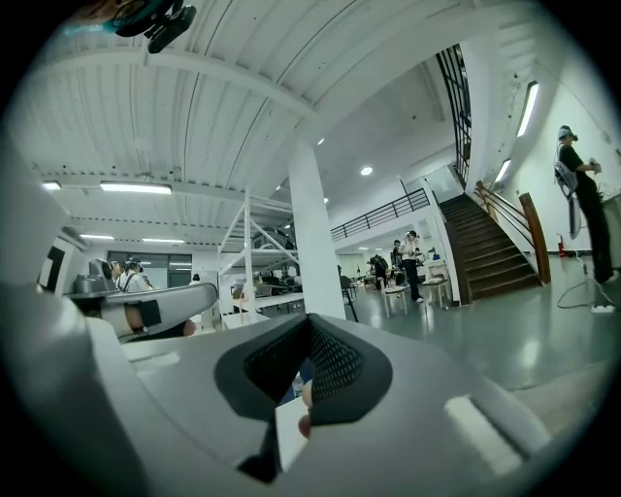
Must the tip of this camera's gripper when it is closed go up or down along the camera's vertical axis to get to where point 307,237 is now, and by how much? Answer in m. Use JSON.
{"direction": "up", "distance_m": 0.110}

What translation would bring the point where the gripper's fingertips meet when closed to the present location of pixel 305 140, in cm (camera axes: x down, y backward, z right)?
(-125.0, -138.0, -5.2)

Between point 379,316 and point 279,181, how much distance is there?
2.797 meters

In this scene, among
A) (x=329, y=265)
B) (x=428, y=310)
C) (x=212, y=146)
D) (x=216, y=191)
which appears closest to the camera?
(x=329, y=265)

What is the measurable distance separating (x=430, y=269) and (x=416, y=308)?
729mm

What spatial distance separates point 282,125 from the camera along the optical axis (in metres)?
1.457

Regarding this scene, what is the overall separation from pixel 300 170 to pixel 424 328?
7.824 feet

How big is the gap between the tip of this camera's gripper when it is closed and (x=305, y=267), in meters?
1.151

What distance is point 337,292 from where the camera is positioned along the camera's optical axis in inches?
47.40

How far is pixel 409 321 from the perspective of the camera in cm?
174.4

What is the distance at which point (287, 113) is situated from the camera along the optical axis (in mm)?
1306

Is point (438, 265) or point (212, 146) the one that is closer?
point (212, 146)

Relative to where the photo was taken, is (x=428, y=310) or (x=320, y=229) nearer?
(x=320, y=229)

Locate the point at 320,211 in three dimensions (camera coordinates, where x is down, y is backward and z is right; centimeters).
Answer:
(-30.9, -135.4, 9.7)

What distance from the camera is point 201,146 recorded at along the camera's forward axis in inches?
55.85

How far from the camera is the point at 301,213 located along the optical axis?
1330mm

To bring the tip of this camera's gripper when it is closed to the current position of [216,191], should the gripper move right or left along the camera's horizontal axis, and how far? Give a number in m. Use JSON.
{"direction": "left", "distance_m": 1.637}

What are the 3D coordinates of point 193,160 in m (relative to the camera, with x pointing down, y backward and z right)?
(-1.181, -1.584, -1.654)

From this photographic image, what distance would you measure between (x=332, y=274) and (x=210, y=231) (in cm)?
405.1

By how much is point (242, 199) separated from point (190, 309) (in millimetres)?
2811

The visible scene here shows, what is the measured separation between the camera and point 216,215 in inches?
126.71

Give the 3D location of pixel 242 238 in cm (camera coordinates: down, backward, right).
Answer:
(-8.1, -198.9, -97.9)

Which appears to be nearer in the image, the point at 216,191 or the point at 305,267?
the point at 305,267

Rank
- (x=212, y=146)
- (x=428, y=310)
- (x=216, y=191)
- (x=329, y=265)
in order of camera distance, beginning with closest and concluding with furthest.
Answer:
1. (x=329, y=265)
2. (x=212, y=146)
3. (x=428, y=310)
4. (x=216, y=191)

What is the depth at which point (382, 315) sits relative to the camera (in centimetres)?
227.3

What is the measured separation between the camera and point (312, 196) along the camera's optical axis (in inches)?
53.63

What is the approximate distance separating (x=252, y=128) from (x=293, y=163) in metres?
0.694
